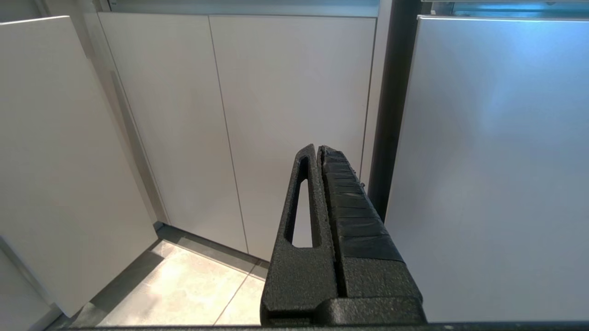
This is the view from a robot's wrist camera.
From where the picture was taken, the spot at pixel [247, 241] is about 85.0 centimeters away.
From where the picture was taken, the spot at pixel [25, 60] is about 55.9 centimeters away.
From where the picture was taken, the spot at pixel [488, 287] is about 48.0 centimeters away.
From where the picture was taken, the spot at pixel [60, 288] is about 71.4 centimeters away.
